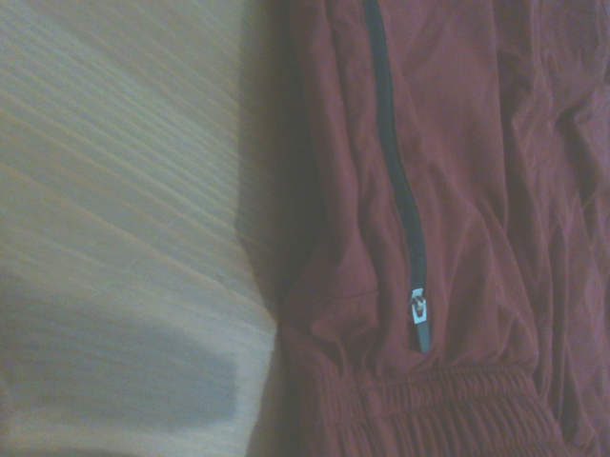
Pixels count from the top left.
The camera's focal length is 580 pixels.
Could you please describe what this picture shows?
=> A dark red garment with a dark zipper and a gathered elastic band lies on a light wood-grain surface, with shadows falling to its left.
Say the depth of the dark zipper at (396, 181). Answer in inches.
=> 7.2 inches
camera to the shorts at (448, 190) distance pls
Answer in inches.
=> 8.3 inches
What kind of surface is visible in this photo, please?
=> A light wood-grain surface
